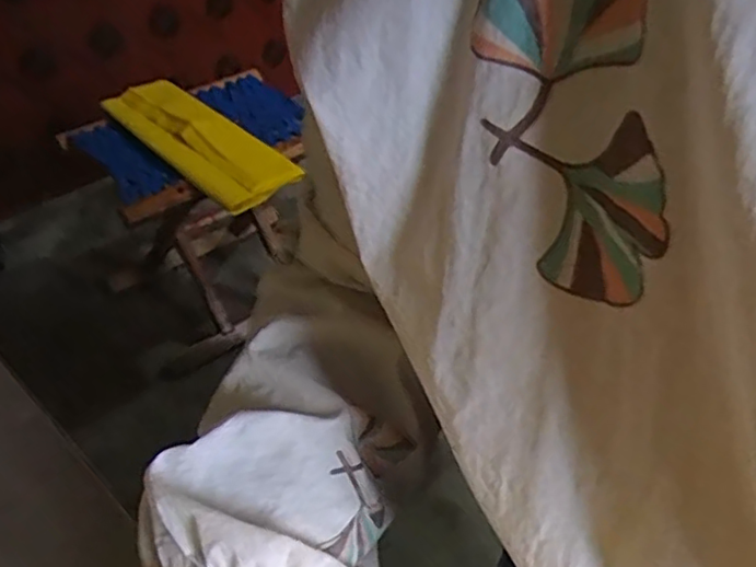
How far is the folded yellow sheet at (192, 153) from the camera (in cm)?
78.1
